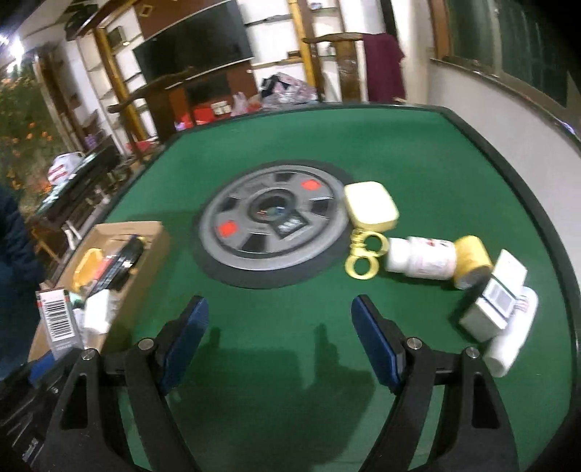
please estimate depth for point 371,281
18.8 cm
How much farther from the viewer is point 155,181 than point 112,344?
27.0 cm
Depth reading at point 457,217?
20.7 cm
Estimate, in the real 3D scene, the distance from point 412,101 to point 112,344.
203.9 cm
